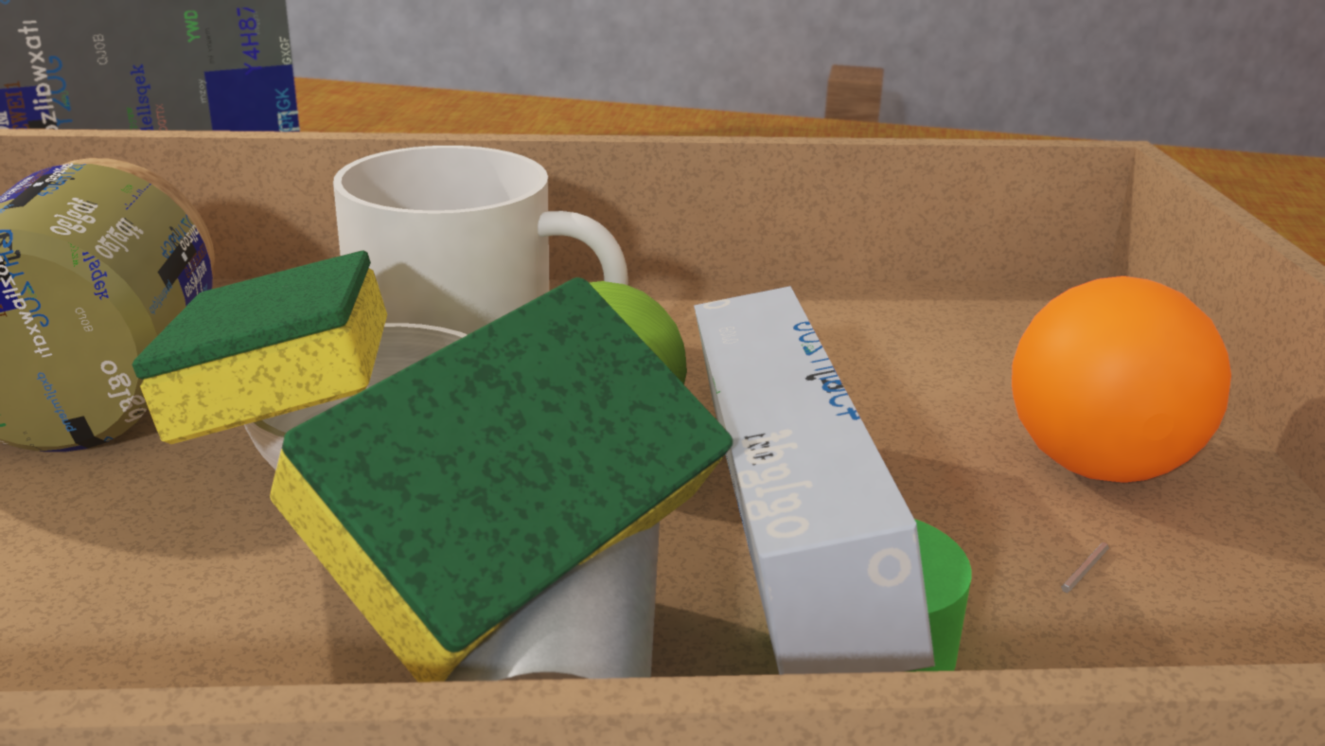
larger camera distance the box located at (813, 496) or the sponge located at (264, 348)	the sponge
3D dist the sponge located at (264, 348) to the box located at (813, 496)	16.9 centimeters
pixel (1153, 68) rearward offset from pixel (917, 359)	274.3 centimeters
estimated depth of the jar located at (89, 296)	42.7 centimeters
